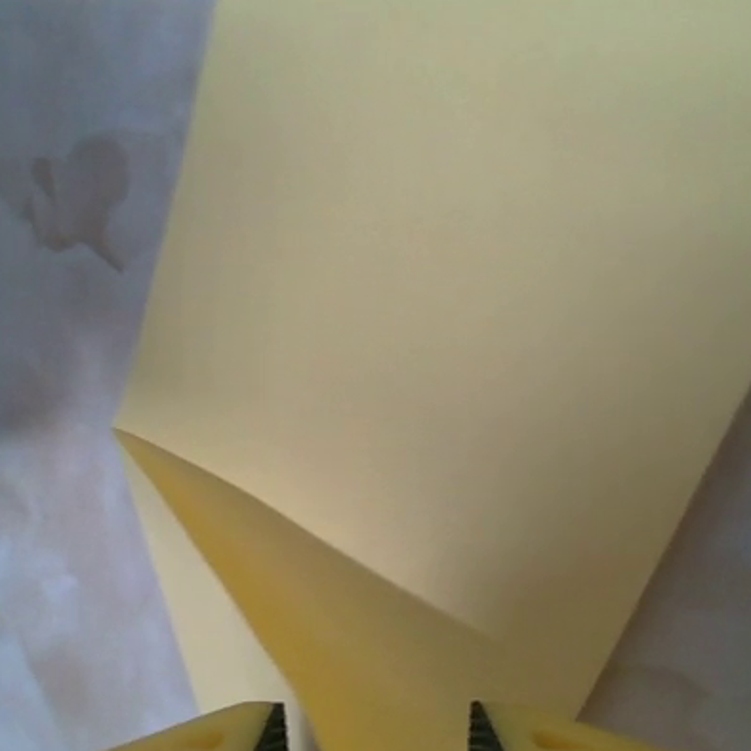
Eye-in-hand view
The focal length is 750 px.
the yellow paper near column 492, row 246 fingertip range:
69 millimeters
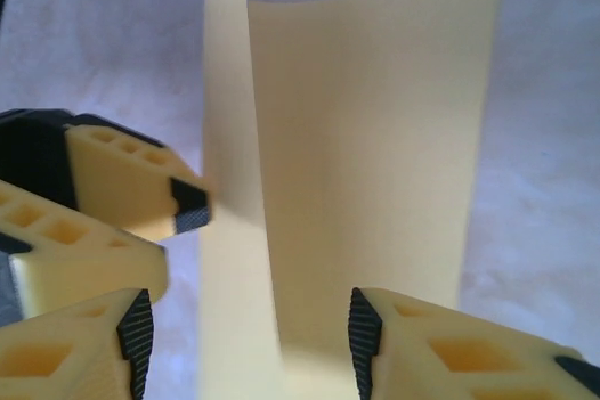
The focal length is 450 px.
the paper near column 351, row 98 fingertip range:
117 millimeters
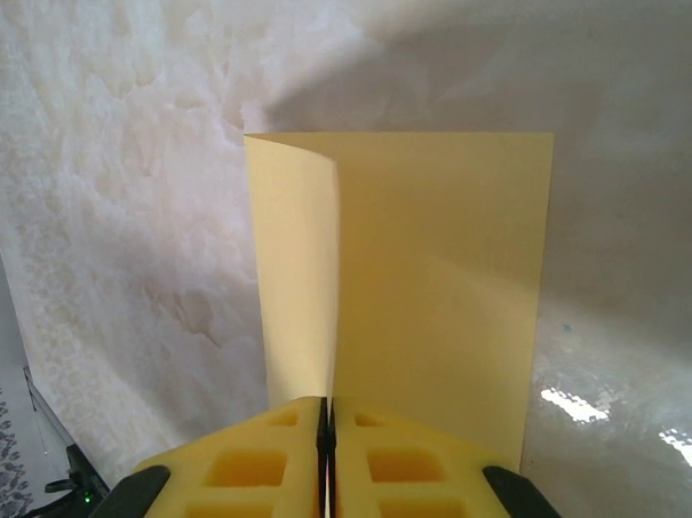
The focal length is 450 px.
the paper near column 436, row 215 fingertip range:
54 millimeters
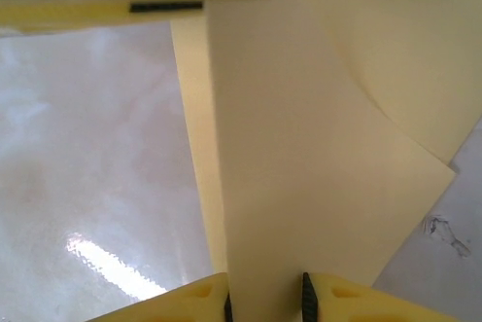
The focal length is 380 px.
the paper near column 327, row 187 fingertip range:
30 millimeters
